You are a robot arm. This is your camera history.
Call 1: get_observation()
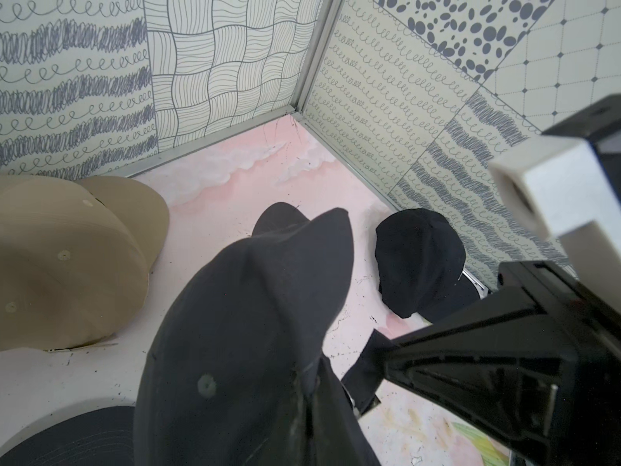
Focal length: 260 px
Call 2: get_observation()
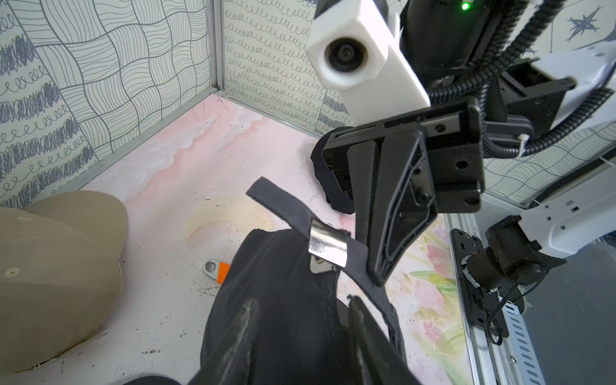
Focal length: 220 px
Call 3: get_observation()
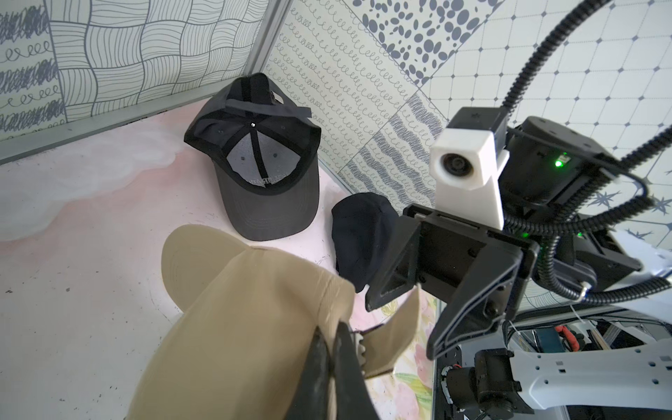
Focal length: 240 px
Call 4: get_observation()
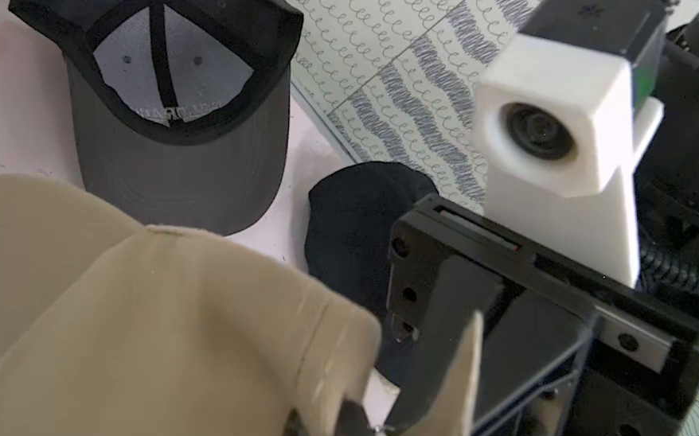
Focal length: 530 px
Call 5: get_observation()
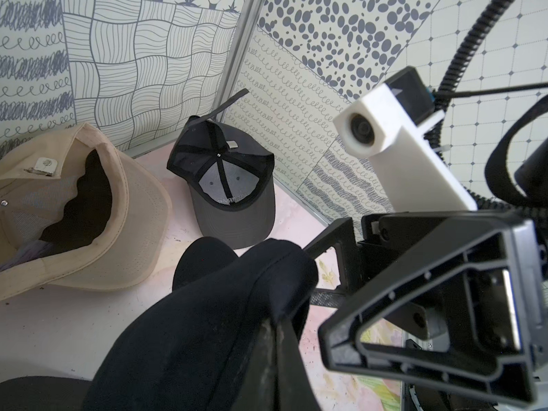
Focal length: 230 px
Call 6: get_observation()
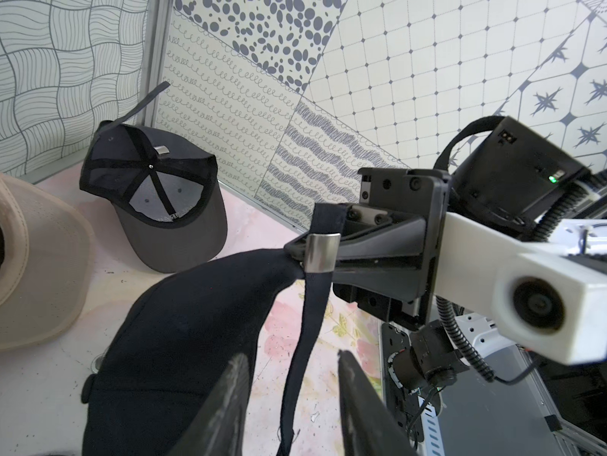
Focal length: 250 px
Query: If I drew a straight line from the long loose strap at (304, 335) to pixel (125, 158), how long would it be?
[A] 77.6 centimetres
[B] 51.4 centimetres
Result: B
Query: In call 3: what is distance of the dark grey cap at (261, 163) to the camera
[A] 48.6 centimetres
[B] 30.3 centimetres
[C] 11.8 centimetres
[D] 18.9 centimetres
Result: A
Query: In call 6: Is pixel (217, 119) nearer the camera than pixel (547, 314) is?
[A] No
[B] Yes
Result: A
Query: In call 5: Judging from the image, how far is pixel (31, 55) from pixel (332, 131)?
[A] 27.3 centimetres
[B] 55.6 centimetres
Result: B
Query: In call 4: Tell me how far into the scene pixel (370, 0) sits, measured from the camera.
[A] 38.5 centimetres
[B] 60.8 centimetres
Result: B
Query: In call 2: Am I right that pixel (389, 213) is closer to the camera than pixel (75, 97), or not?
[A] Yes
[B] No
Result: A
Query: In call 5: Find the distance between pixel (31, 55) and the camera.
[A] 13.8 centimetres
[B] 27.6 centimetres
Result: B
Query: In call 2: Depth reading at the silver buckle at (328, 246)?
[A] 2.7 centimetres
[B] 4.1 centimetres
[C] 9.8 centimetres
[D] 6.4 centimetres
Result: C
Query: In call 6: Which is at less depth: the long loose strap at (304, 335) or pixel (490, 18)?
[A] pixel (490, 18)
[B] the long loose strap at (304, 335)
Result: B
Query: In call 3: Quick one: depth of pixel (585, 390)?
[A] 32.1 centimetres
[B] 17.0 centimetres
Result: A
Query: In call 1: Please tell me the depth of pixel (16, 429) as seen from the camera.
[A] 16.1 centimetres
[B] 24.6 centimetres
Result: B
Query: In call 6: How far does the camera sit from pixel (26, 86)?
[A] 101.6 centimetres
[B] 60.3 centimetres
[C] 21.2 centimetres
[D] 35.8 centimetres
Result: D
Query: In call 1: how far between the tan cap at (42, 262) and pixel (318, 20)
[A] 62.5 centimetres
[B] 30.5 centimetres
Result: A
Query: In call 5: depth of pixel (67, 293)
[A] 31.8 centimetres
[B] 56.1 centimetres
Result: A
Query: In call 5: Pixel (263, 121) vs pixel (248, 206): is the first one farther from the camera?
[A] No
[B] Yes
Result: B
